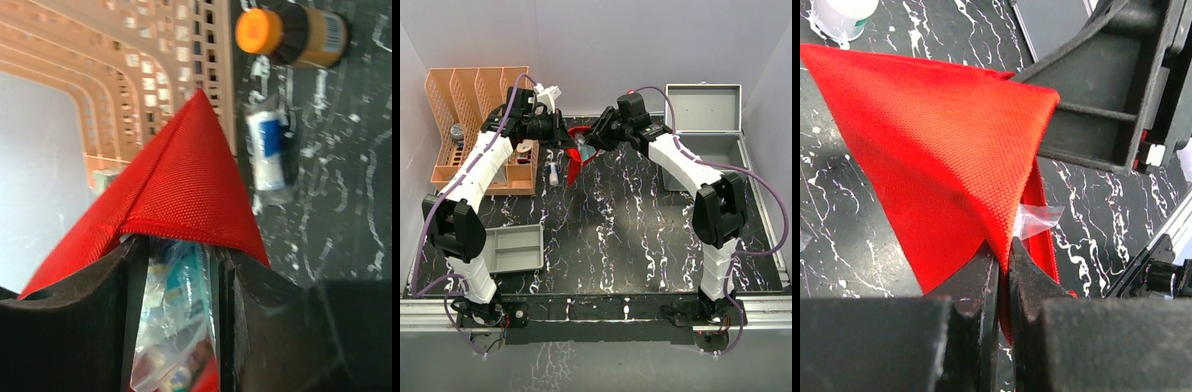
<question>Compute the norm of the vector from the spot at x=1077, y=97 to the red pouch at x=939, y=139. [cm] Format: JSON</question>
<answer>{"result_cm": 6.5}</answer>
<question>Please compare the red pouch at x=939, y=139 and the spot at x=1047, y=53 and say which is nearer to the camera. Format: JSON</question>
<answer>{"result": "red pouch at x=939, y=139"}</answer>
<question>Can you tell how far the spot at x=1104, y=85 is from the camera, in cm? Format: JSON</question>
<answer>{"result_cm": 13.7}</answer>
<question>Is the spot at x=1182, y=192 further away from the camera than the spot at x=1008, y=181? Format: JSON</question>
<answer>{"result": true}</answer>
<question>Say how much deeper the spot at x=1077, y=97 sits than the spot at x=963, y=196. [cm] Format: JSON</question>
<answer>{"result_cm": 2.8}</answer>
